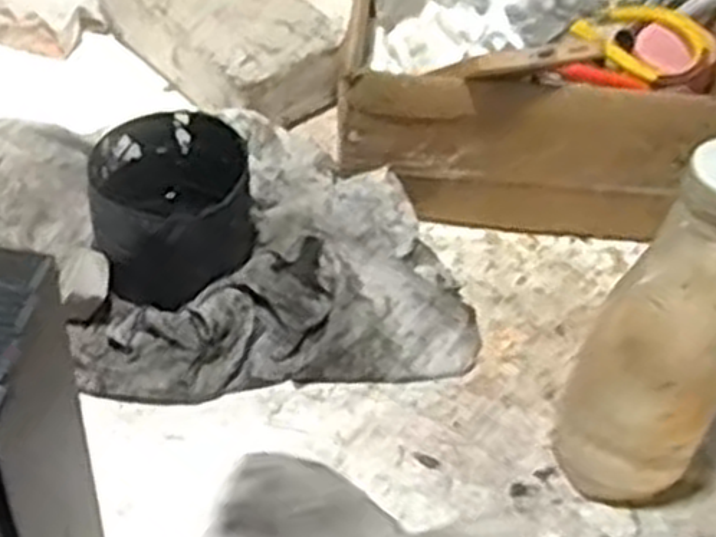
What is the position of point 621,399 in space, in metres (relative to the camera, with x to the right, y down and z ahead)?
(0.135, 0.070, 0.588)

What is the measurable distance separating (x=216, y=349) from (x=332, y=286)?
0.084 m

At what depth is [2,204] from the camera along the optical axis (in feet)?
2.478

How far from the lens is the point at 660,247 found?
0.541 metres

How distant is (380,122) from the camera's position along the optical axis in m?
0.715

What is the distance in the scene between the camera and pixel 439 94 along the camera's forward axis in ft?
2.256

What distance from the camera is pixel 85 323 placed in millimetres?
679

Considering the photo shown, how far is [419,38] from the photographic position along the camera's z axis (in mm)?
817

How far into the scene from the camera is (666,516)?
0.634 metres

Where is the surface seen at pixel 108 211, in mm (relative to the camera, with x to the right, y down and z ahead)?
(-158, -36, 666)

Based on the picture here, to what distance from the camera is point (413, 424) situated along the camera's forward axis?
664 millimetres

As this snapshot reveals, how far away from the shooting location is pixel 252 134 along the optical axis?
2.574 feet

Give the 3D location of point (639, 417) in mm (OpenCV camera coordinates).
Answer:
(143, 78, 584)

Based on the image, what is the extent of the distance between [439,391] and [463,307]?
2.29 inches
